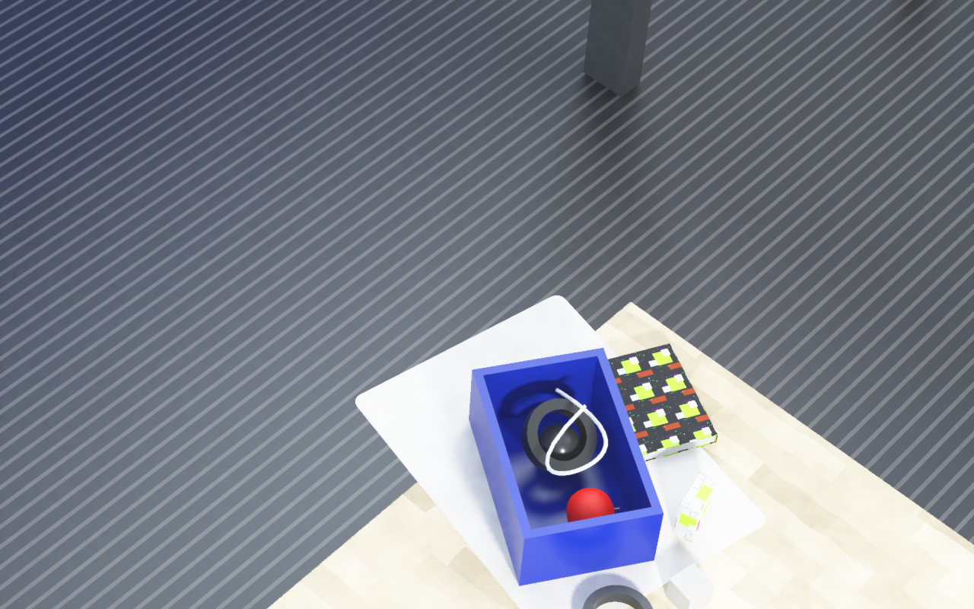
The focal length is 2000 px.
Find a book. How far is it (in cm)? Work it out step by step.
Pixel: (661, 403)
Edge pixels: (628, 413), (693, 389)
Apparent size = sqrt((693 - 628)^2 + (413 - 389)^2) = 69 px
Actual size ≈ 11.0 cm
Depth = focal length * actual size / apparent size = 2000 * 11.0 / 69 = 318.8 cm
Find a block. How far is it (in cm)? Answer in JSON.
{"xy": [690, 588], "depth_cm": 278.0}
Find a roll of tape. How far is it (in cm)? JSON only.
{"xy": [534, 444], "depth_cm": 287.4}
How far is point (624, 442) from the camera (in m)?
2.866
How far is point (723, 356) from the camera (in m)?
4.109
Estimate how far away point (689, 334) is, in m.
4.143
